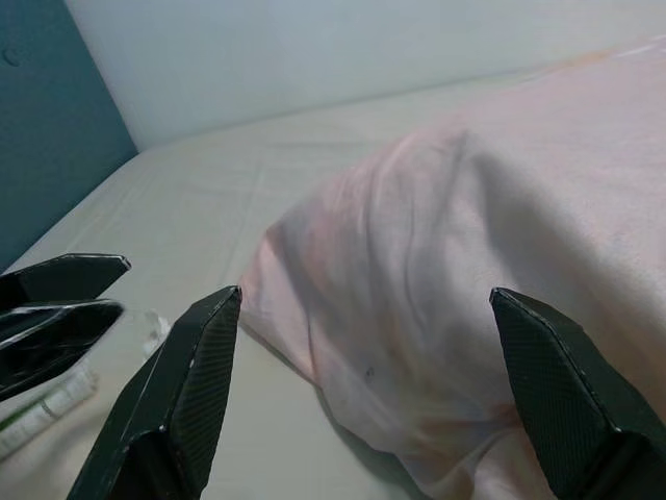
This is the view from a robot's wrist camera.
| the spot at pixel (542,229) depth | 12.7cm |
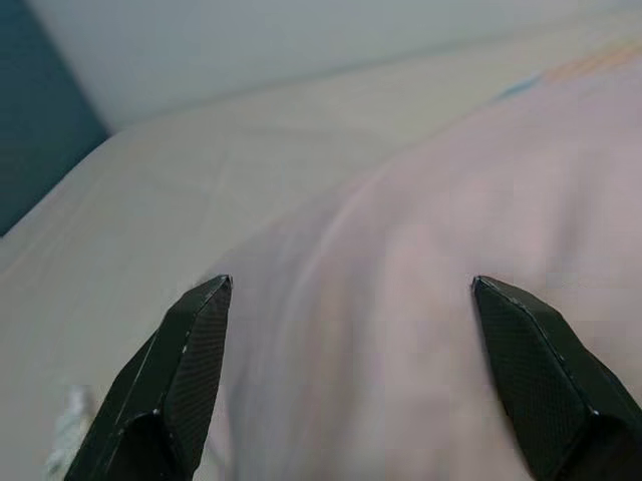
| the spot at pixel (464,340) depth | 10.2cm |
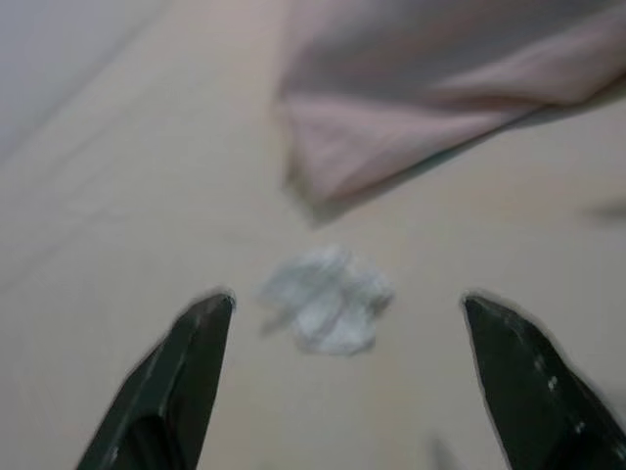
| the spot at pixel (496,82) depth | 23.7cm |
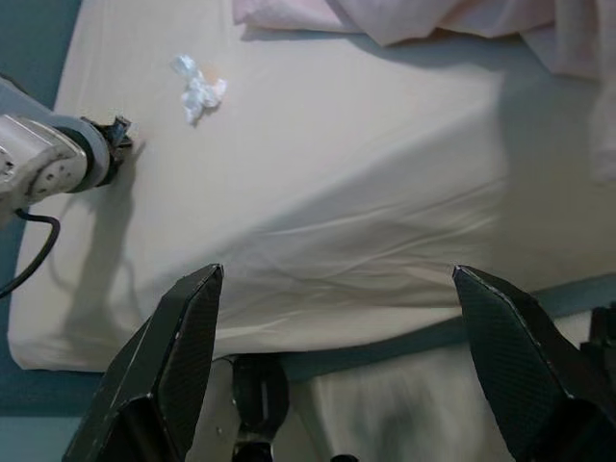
| the spot at pixel (259,67) depth | 31.4cm |
